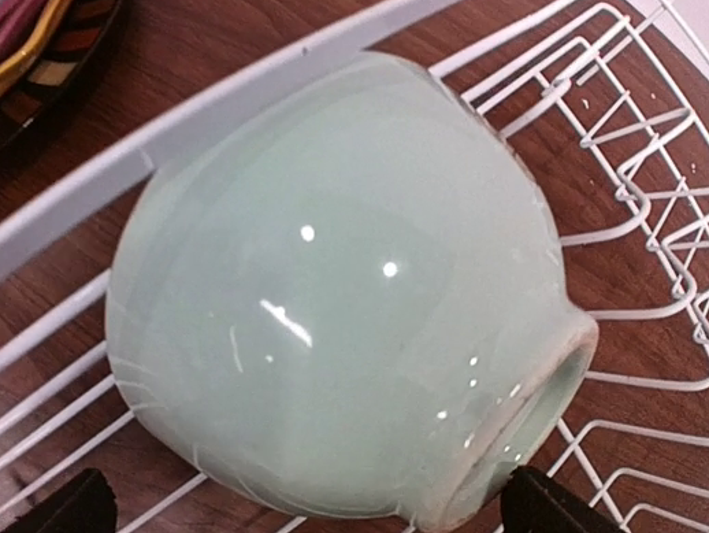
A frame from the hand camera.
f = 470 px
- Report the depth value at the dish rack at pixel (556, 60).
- 9.3 inches
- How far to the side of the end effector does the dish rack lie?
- right 6.0 inches
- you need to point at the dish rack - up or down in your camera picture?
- up
